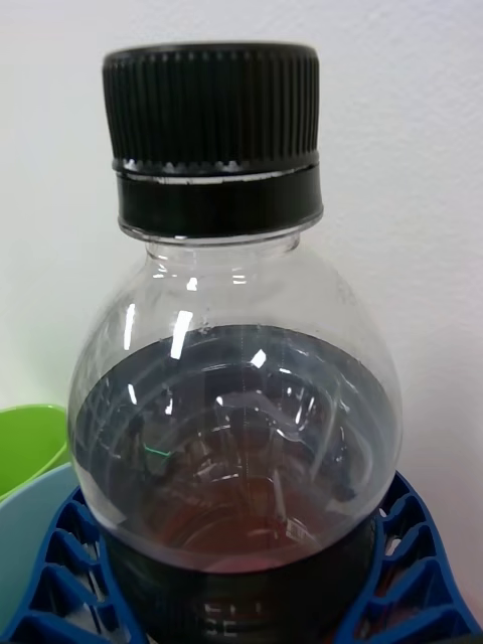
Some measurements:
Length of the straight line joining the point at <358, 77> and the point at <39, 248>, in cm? 26.1
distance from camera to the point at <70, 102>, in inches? 9.5
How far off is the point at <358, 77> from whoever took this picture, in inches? 6.7
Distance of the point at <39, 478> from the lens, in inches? 12.2
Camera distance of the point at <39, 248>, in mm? 316
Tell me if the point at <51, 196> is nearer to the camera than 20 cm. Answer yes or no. no
